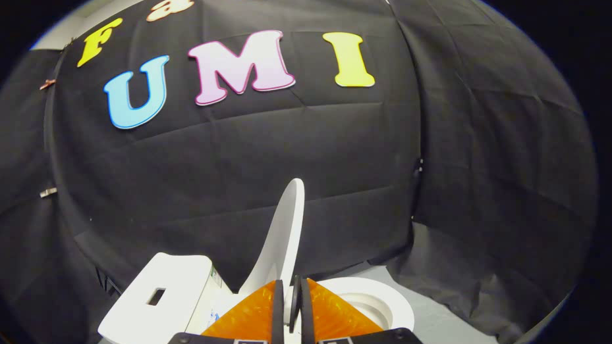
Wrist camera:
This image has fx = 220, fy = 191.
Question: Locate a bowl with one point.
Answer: [383, 304]

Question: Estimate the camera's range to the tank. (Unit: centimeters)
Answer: 25.4 cm

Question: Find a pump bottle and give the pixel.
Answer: Not in the image

